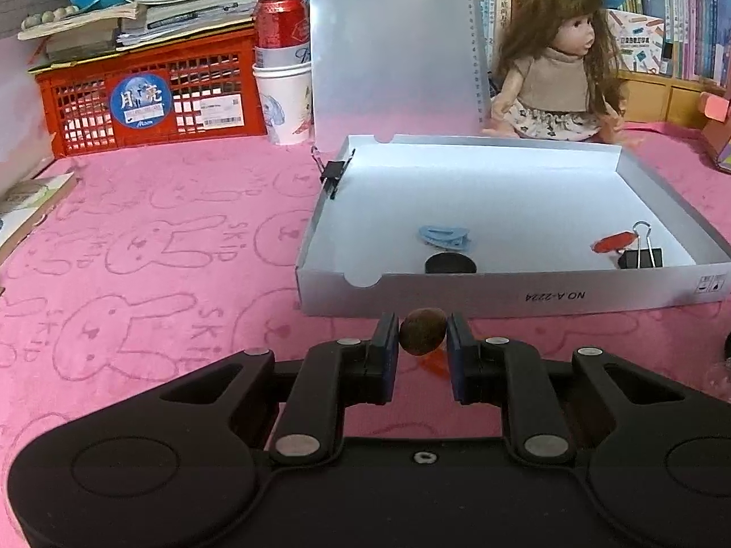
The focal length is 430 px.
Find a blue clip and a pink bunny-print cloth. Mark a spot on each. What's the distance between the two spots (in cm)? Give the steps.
Blue clip: pixel (447, 237), depth ≈ 30.1 cm
Pink bunny-print cloth: pixel (163, 268), depth ≈ 27.0 cm
Difference in the image plane ≈ 21.1 cm
Depth difference = 30.1 - 27.0 = 3.1 cm
Distance = sqrt(difference in the image plane^2 + depth difference^2) = sqrt(21.1^2 + 3.1^2) = 21.3 cm
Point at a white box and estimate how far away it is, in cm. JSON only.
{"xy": [533, 204], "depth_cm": 36.7}
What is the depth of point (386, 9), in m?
0.488
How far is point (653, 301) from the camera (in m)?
0.247
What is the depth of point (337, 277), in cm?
22.5
